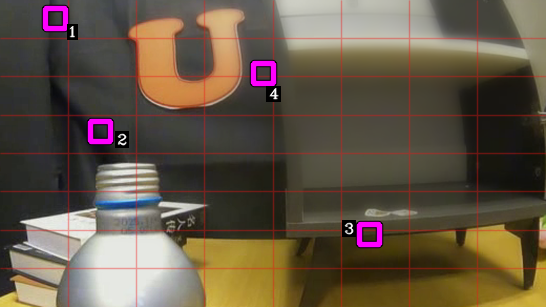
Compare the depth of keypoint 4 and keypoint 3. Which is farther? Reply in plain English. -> Keypoint 4 is the more distant one.
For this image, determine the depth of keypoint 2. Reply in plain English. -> Looks like 30.2 inches.
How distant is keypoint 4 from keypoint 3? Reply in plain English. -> Close to 20.8 inches.
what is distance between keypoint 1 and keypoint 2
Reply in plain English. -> Straight line: 17.2 inches.
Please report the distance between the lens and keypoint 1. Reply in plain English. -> The camera is 29.9 inches from keypoint 1.
